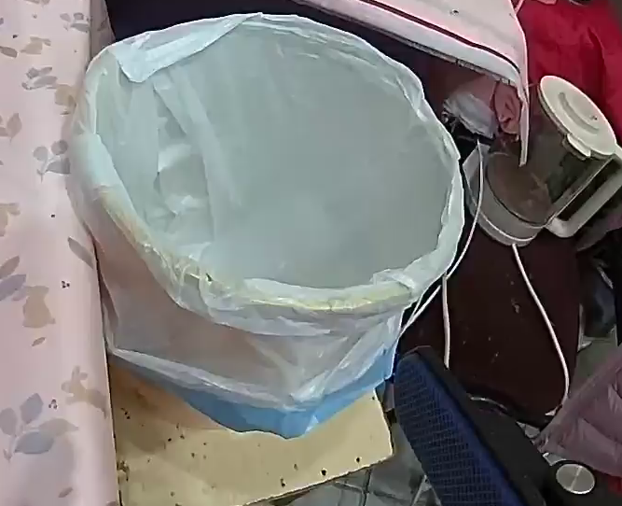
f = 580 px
Looking through the camera, the point at (233, 390) is about 31 cm away.
The distance of the lined bin @ (273, 170) from the point at (124, 291) is about 25 cm.
From the lens, the lined bin @ (273, 170) is about 51 cm away.
In this image, the depth of the point at (582, 91) is roughly 74 cm.
Along the camera's viewing axis, the point at (226, 304) is 27 cm out.
